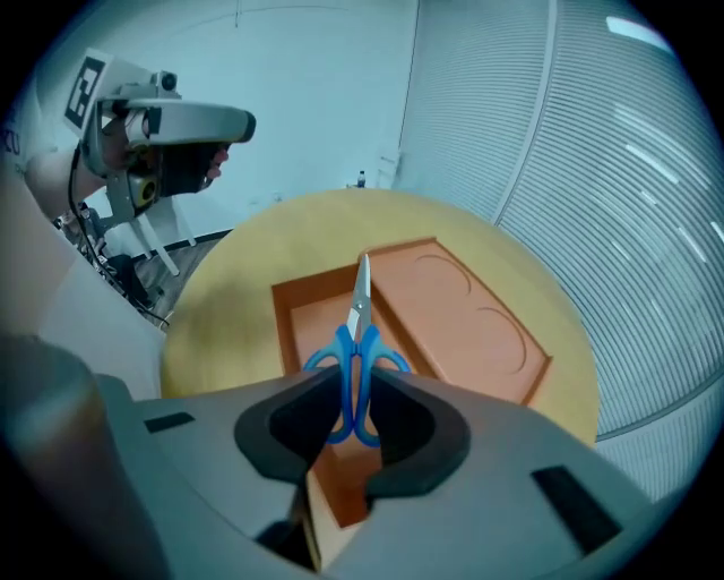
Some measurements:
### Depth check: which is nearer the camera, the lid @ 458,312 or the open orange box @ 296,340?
The lid.

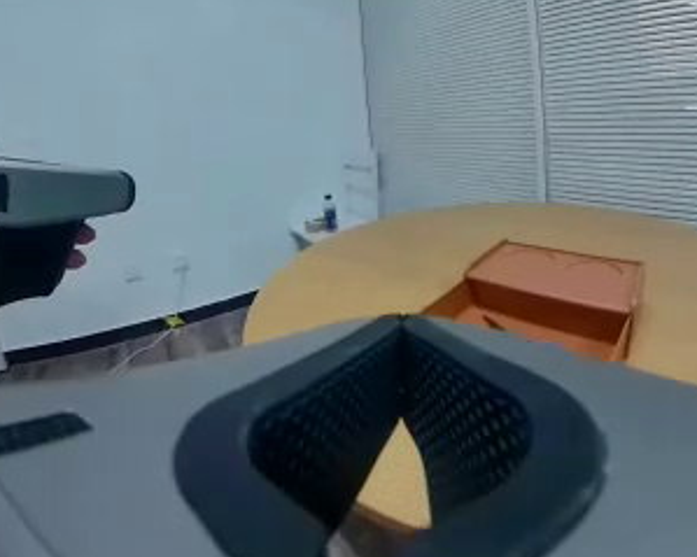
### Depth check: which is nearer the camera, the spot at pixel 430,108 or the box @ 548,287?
The box @ 548,287.

